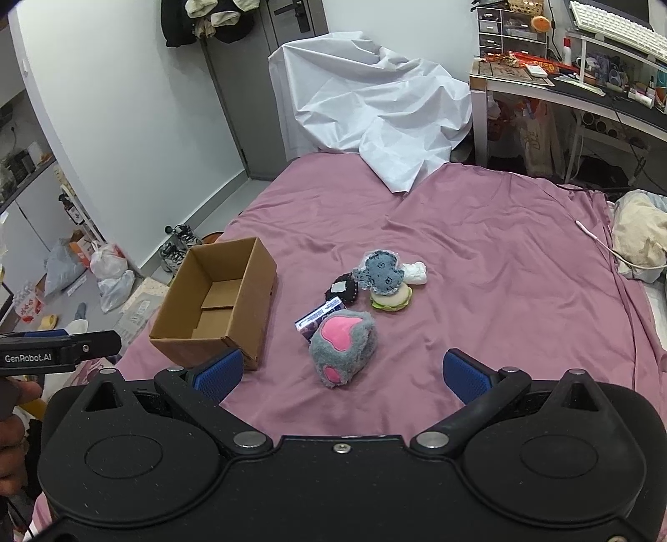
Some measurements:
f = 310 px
[INFO] the spot at pixel (470,169) distance to camera (m): 0.64
[INFO] real distance the spot at pixel (407,98) to the spot at pixel (351,280) (m): 0.62
[INFO] farther object (the spot at pixel (550,204) | the spot at pixel (407,98)): spot at pixel (407,98)
[INFO] estimated depth of the spot at pixel (319,347) (m): 0.36
